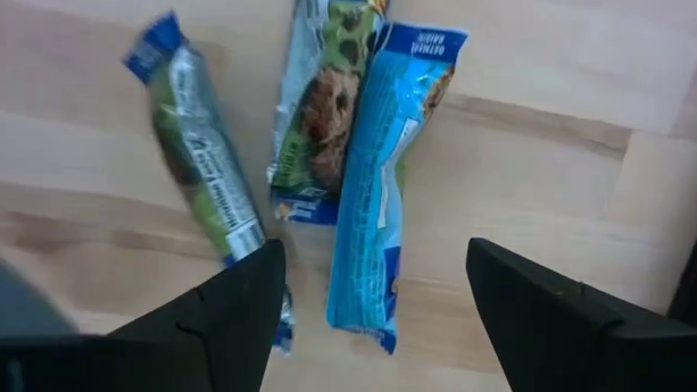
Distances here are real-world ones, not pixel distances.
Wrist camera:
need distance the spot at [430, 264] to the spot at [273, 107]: Around 10.0 cm, point to point.
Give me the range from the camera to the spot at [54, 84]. About 15.5 cm.
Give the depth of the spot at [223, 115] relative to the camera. 15.8 cm, roughly.
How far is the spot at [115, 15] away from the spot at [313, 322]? roughly 15.8 cm
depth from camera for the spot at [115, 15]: About 15.0 cm.
